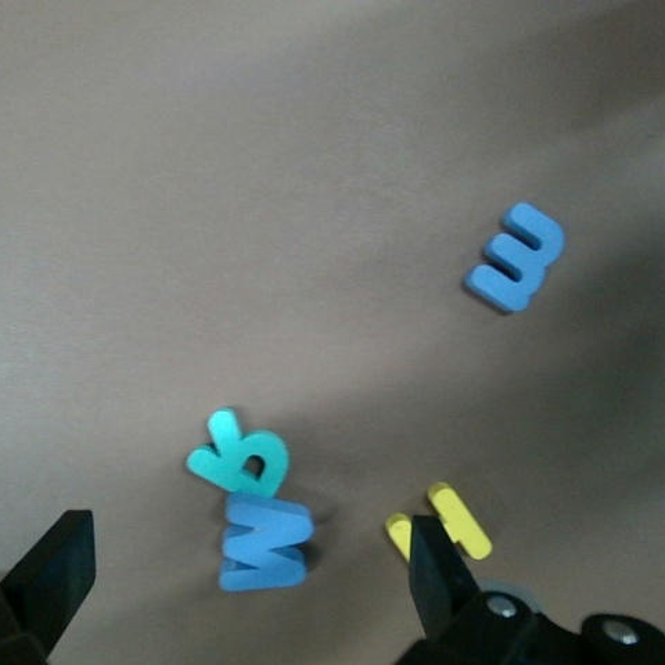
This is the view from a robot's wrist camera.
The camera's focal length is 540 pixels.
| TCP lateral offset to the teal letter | Left 0.3 inches. |
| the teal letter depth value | 7.7 inches. |
